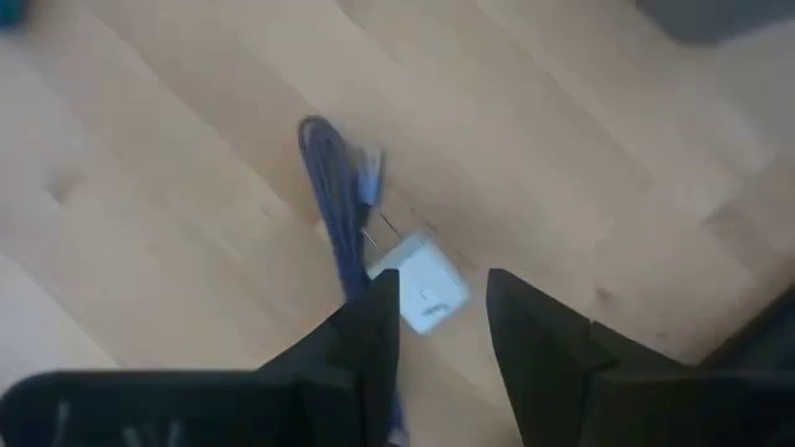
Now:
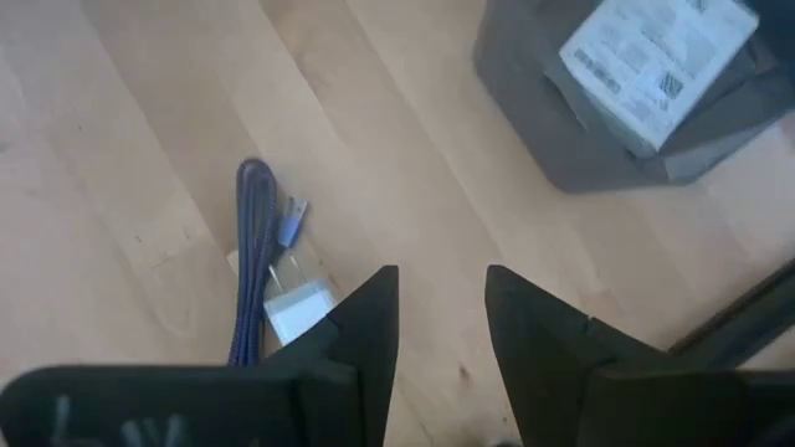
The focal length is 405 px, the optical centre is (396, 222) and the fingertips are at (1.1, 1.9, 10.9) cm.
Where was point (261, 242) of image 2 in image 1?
[343, 206]
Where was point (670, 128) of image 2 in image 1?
out of view
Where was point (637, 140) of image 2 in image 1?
out of view
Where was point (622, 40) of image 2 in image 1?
out of view
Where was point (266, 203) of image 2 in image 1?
[337, 162]
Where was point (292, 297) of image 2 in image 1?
[395, 256]
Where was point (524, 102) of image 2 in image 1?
out of view
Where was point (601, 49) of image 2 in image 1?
out of view
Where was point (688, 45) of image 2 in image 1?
out of view
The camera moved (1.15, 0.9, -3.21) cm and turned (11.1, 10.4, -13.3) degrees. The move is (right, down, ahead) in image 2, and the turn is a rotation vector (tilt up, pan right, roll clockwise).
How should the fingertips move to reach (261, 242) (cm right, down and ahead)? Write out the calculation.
In image 1: (343, 206)
Lens distortion: small
With the camera's turn undone = (343, 206) rotated by (-11.1, -10.4, 13.3) degrees = (261, 264)
Disparity in y = 264 - 242 = 22 px
Pixels from centre = 264 - 222 = 42 px
Depth = (focal length * move down - pixels from centre * move ahead) / disparity = (405 * 0.9 - 42 * (-3.21)) / 22 = (364.5 - (-134.82)) / 22 = 499.32 / 22 = 22.7 cm
Right of the camera = (x - centre x) * depth / focal length = (261 - 396) * 22.7 / 405 = -7.6 cm
Down from the camera = (y - centre y) * depth / focal length = (242 - 222) * 22.7 / 405 = 1.1 cm
From the fingertips = (right, down, depth) - fingertips = (-7.6, 1.1, 22.7) - (1.1, 1.9, 10.9) = (-8.7, -0.8, 11.8) cm
If I closed now, would that point be between the fingertips? no
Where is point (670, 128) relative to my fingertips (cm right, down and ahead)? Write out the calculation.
In image 1: out of view, so can't triangulate
Depth: about 24.9 cm
Right of the camera: about 17.0 cm
Down from the camera: about -5.9 cm
From the fingertips = (right, down, depth) - fingertips = (17.0, -5.9, 24.9) - (1.1, 1.9, 10.9) = (15.9, -7.8, 14.0) cm
If I closed now, would that point be between the fingertips? no
